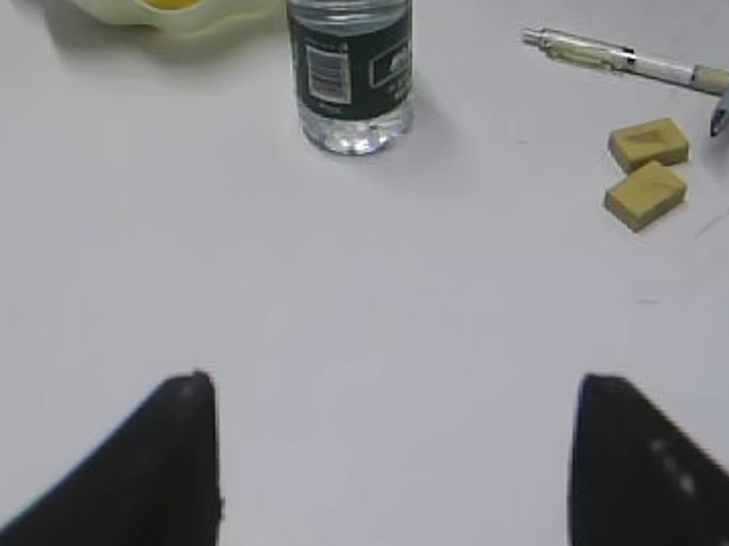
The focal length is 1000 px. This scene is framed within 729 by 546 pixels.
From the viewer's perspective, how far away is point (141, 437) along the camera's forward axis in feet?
0.33

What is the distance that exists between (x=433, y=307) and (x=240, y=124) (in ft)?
0.49

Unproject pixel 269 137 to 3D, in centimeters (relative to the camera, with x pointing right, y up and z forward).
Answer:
(-4.8, 6.9, 49.9)

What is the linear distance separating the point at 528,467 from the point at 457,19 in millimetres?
273

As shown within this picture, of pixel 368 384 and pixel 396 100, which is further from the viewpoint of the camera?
pixel 396 100

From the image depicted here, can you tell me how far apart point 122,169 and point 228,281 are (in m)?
0.09

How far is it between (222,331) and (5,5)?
0.907ft

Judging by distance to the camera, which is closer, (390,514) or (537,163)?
(390,514)

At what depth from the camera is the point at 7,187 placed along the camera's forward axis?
1.585 feet

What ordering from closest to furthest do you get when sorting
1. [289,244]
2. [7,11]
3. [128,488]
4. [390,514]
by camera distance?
1. [128,488]
2. [390,514]
3. [289,244]
4. [7,11]

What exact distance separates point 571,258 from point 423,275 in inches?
2.62

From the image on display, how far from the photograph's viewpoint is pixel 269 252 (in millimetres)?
453

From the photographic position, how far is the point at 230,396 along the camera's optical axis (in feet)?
1.34

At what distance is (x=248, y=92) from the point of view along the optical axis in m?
0.52

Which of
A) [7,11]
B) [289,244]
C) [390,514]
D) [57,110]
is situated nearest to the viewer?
[390,514]

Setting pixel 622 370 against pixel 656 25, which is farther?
pixel 656 25

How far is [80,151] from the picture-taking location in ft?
1.63

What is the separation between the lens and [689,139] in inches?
19.19

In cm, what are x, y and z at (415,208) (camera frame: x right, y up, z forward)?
(2.4, 3.0, 46.6)

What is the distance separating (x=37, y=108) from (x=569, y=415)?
31.1 centimetres

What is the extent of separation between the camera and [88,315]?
0.43 m

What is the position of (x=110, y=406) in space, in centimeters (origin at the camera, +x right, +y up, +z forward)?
(-10.1, -5.3, 40.6)

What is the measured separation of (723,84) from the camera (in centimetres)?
50.1
